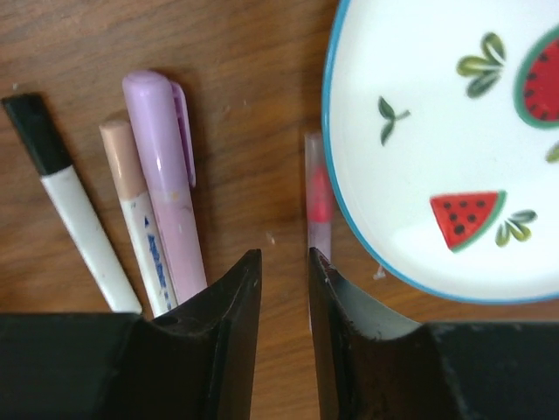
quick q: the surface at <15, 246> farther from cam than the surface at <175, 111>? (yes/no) Yes
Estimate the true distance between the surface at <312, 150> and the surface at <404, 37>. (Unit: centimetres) ~5.3 cm
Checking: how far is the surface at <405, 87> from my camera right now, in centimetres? ~13.0 cm
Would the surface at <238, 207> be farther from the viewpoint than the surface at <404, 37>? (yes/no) Yes
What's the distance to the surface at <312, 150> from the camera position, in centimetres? ~14.4 cm
